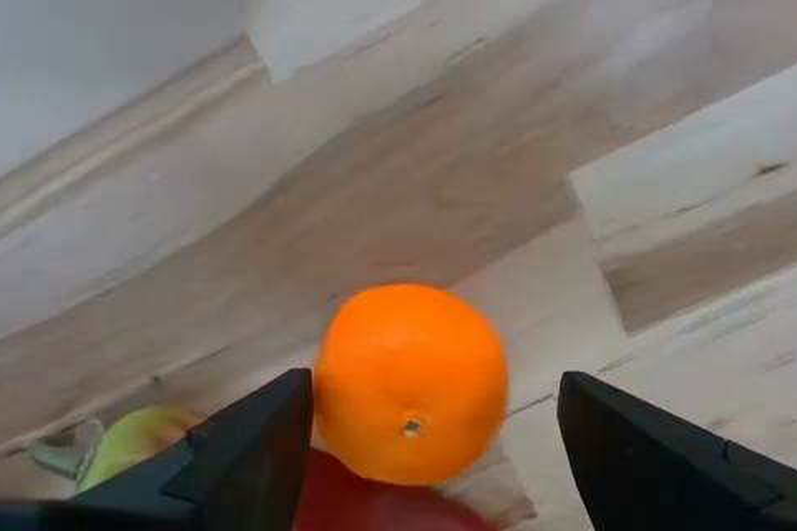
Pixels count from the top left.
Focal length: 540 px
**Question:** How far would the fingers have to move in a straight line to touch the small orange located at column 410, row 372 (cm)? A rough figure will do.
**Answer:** Measured from the fingertips, the small orange located at column 410, row 372 is 1 cm away.

